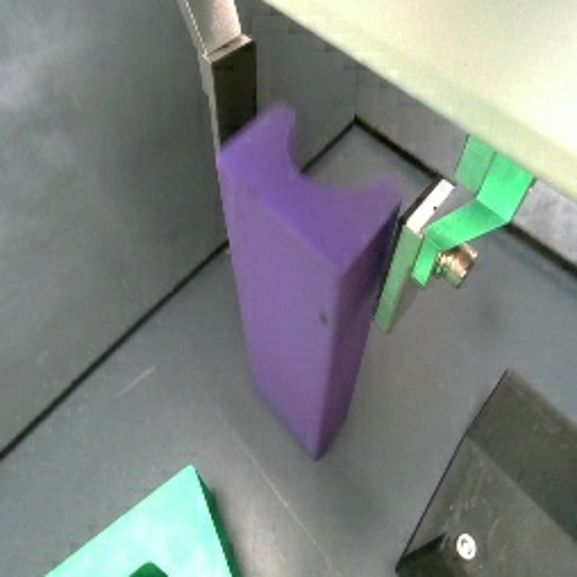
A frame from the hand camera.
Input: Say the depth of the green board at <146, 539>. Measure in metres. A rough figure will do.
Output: 0.16 metres
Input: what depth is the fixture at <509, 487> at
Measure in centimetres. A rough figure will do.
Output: 21 centimetres
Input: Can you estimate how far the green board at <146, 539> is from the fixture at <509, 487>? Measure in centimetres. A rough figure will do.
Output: 20 centimetres
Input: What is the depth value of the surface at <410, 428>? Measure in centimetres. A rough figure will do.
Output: 23 centimetres
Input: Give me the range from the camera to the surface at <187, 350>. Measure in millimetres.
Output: 262 millimetres
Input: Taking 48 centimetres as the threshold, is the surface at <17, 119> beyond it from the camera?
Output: no
